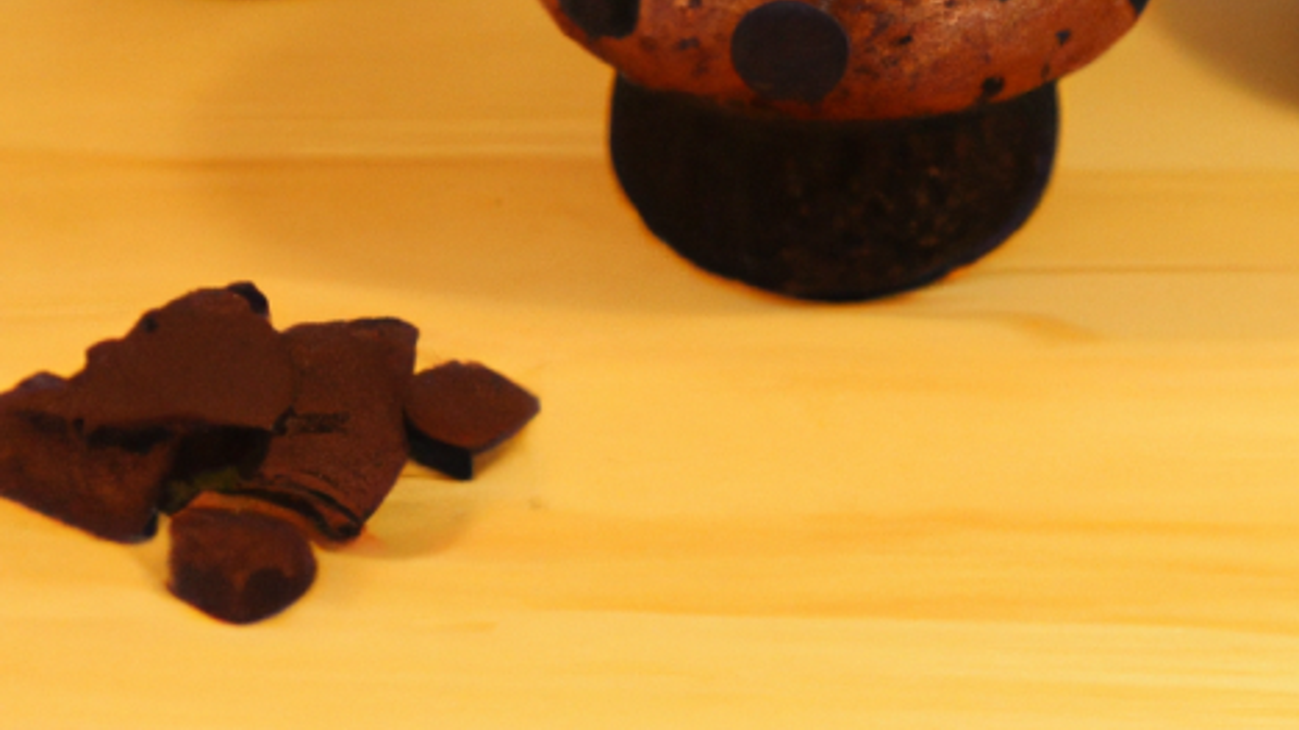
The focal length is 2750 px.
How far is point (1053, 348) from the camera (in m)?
0.33
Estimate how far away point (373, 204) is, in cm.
35.2
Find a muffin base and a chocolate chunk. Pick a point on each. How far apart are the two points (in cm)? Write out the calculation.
Muffin base: pixel (828, 190), depth ≈ 32.4 cm
Chocolate chunk: pixel (340, 423), depth ≈ 30.2 cm
Offset in the image plane ≈ 5.9 cm
Depth offset = 32.4 - 30.2 = 2.2 cm
Distance = √(offset in the image plane² + depth offset²) = √(5.9² + 2.2²) = 6.3 cm
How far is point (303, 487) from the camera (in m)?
0.29
